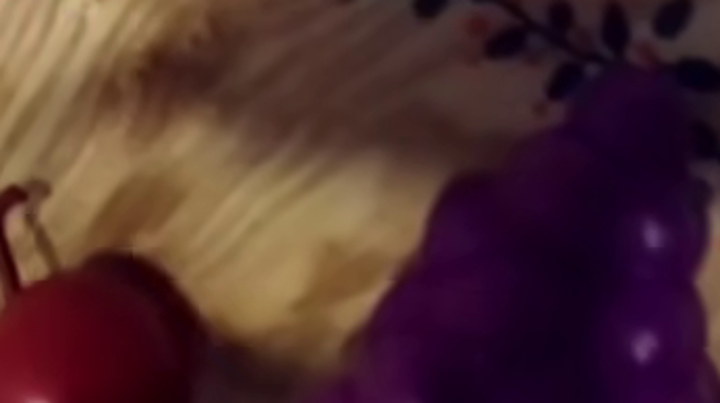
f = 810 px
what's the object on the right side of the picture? a bunch of purple grapes
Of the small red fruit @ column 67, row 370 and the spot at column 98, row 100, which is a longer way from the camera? The spot at column 98, row 100 is farther.
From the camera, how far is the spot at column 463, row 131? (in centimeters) It's roughly 14.1 cm from the lens.
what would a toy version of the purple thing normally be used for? it's normally used for pretend food play or as decoration.
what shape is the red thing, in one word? round
